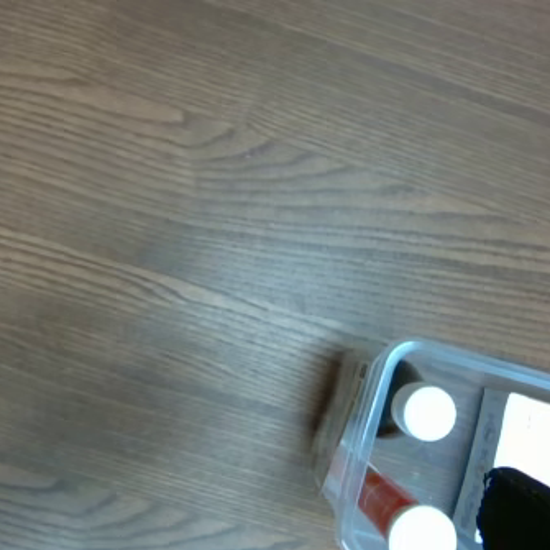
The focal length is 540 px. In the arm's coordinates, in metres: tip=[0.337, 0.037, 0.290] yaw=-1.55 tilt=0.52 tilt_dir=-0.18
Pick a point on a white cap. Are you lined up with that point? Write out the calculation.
White cap: pixel (424, 540)
Going straight down, the gripper lands at: (175, 365)
Gap right in the image ≈ 0.120 m
Gap up in the image ≈ -0.077 m
Image right, in the arm's axes = (cos(yaw), sin(yaw)) = (cos(-1.55), sin(-1.55)) = (0.021, -1.000)
Image up, in the arm's axes = (-sin(yaw), cos(yaw)) = (1.000, 0.021)
Move = gap right × image right + gap up × image up = 0.120 × (0.021, -1.000) + (-0.077) × (1.000, 0.021) = (-0.074, -0.122) m
New position = tip + move = (0.337, 0.037) + (-0.074, -0.122) = (0.263, -0.085) m
Distance to move = √((-0.074)² + (-0.122)²) = 0.143 m
Lined up (within 0.02 m)? 0.143 ≥ 0.02, so no
